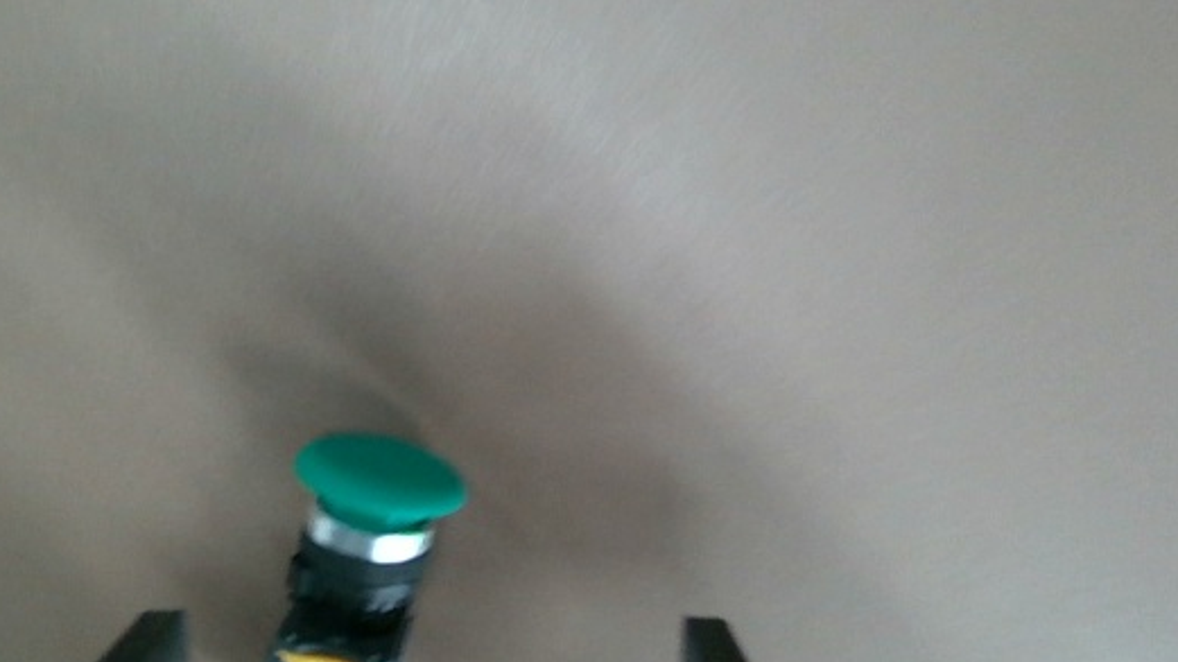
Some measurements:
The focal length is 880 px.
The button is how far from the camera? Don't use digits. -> one hundred ninety-seven millimetres
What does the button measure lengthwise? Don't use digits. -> forty millimetres
